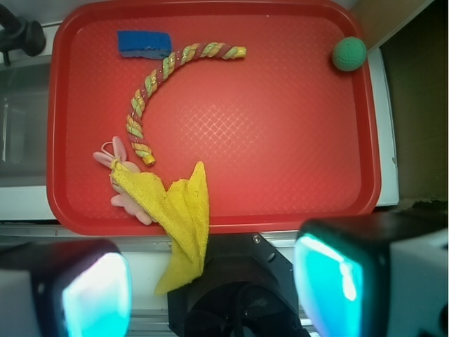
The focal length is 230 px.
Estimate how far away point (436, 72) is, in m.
0.222
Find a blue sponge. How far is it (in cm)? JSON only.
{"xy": [144, 44], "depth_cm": 28.1}
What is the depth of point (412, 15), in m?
0.203
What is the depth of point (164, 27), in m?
0.296
